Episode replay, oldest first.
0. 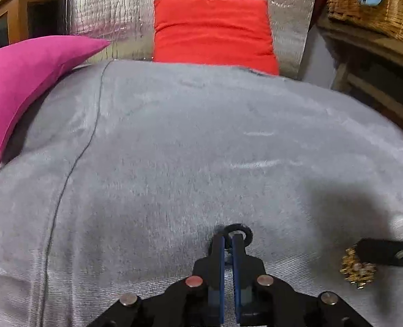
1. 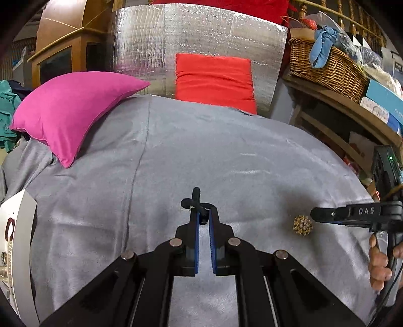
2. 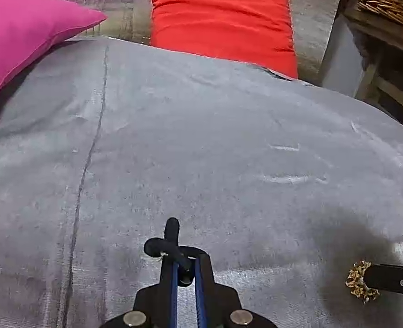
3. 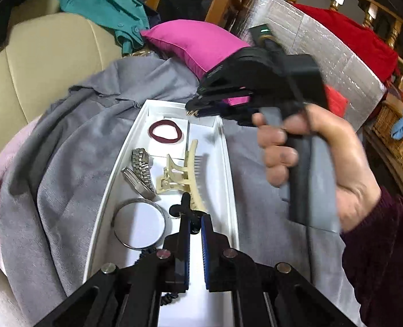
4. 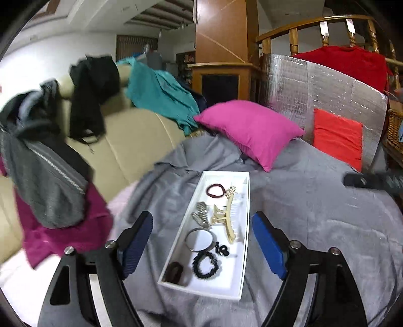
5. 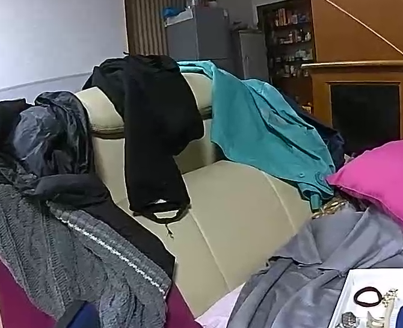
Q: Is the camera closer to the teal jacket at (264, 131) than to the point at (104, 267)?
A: No
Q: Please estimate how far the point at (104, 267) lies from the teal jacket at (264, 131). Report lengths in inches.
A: 24.0 inches
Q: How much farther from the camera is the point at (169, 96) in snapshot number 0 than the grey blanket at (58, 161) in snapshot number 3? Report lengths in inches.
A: 8.3 inches
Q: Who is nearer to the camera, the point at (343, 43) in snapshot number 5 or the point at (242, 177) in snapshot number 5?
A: The point at (242, 177) in snapshot number 5
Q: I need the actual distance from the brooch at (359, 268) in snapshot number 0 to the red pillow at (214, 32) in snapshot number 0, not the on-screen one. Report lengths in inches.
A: 26.4 inches
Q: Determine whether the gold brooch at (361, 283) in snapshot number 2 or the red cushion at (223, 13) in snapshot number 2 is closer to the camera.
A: The gold brooch
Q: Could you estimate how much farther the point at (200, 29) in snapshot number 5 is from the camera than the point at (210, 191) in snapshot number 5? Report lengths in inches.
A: 143.5 inches
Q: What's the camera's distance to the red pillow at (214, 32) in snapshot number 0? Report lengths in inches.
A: 22.1 inches
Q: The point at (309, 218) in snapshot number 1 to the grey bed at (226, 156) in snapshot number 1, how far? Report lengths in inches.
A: 8.8 inches
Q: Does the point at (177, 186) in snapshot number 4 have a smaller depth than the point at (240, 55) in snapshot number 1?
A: Yes
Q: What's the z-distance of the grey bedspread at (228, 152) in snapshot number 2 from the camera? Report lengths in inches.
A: 13.7 inches
